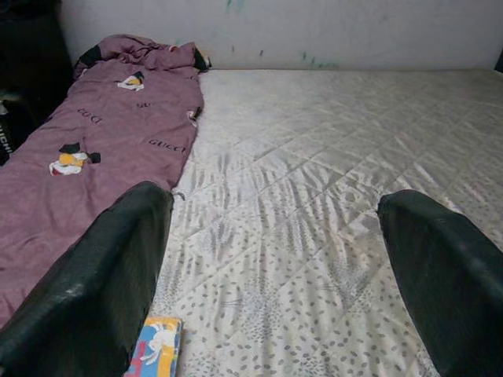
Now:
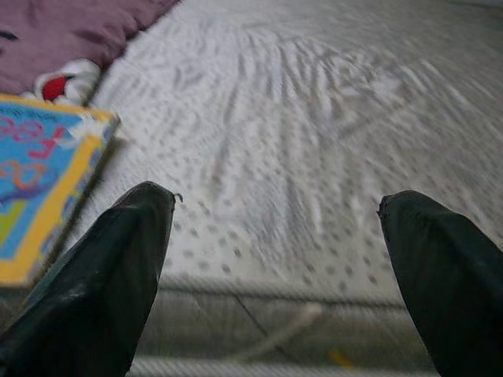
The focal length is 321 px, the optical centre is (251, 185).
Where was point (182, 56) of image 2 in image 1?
[212, 213]
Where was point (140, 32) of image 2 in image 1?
[173, 190]
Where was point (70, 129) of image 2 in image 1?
[150, 344]
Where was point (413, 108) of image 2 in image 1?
hidden
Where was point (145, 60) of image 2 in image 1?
[184, 226]
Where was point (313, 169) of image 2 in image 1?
[341, 336]
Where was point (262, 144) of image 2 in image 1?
[295, 313]
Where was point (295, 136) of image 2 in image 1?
[321, 297]
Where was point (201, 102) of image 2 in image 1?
[238, 270]
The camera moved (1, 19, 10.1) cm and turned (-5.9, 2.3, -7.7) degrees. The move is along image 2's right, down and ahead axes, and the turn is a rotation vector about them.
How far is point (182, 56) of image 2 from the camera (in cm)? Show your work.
Same point in image 1: (212, 213)
Lens distortion: small
Corrected for the turn = (212, 213) rotated by (5.9, -2.3, 7.7) degrees = (198, 174)
Shift in y = 174 − 56 = 118 px
Pixels from centre = 174 − 185 = -11 px
Depth = (focal length × move down − pixels from centre × move ahead) / shift = (321 × 19 − (-11) × 10.1) / 118 = (6099 − (-111.1)) / 118 = 6210.1 / 118 = 52.6 cm
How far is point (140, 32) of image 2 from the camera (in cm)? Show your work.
Same point in image 1: (173, 190)
Lens distortion: small
Corrected for the turn = (173, 190) rotated by (5.9, -2.3, 7.7) degrees = (161, 145)
Shift in y = 145 − 32 = 113 px
Pixels from centre = 145 − 185 = -40 px
Depth = (focal length × move down − pixels from centre × move ahead) / shift = (321 × 19 − (-40) × 10.1) / 113 = (6099 − (-404)) / 113 = 6503 / 113 = 57.5 cm
